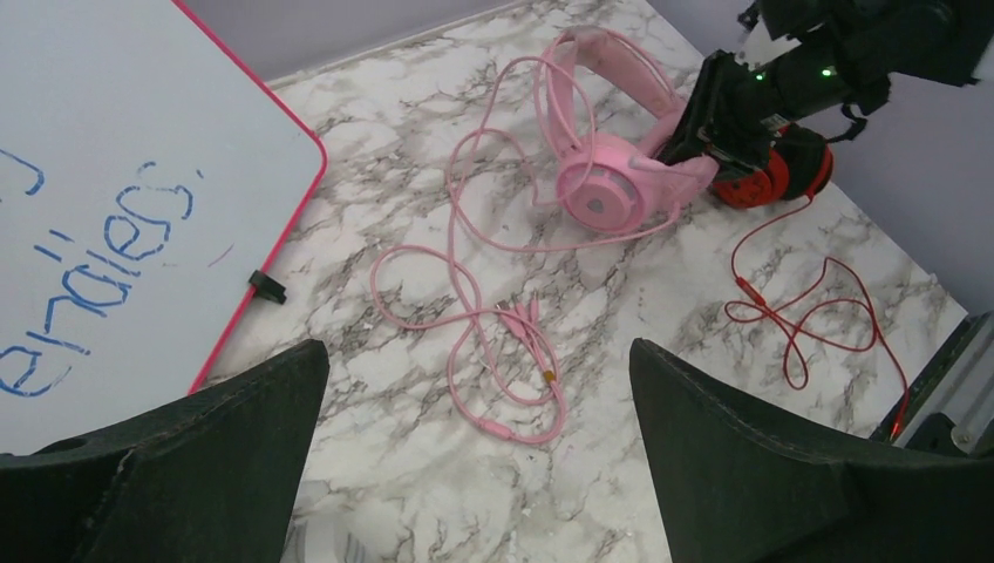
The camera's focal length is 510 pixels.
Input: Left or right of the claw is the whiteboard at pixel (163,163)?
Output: left
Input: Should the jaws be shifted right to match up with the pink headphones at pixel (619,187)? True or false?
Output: True
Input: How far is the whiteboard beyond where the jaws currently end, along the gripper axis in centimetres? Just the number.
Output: 24.6
